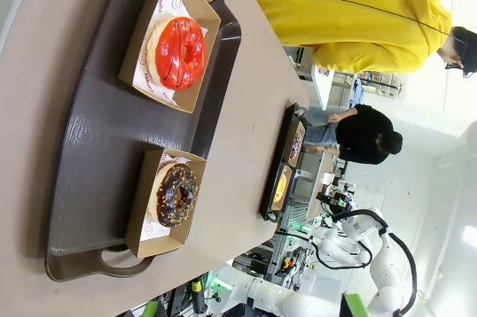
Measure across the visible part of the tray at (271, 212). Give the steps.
Physical size ≈ 40.8 cm
Edge pixels: (269, 220), (299, 106)
Apparent size = √((299 − 269)² + (220 − 106)²) = 118 px
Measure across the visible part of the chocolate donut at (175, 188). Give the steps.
Physical size ≈ 8.9 cm
Edge pixels: (165, 226), (181, 164)
Apparent size = √((181 − 165)² + (226 − 164)²) = 64 px
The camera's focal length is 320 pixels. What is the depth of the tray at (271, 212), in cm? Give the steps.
Depth = focal length × physical size / apparent size = 320 × 40.8 / 118 = 110.6 cm
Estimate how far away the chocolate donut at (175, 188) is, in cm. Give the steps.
Depth = focal length × physical size / apparent size = 320 × 8.9 / 64 = 44.5 cm
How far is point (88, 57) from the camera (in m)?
0.246
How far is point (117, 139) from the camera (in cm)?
34.5
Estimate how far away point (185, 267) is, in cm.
61.5
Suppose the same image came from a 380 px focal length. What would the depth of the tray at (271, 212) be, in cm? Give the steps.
Depth = focal length × physical size / apparent size = 380 × 40.8 / 118 = 131.4 cm
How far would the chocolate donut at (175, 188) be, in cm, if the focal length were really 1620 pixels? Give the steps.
Depth = focal length × physical size / apparent size = 1620 × 8.9 / 64 = 225.3 cm
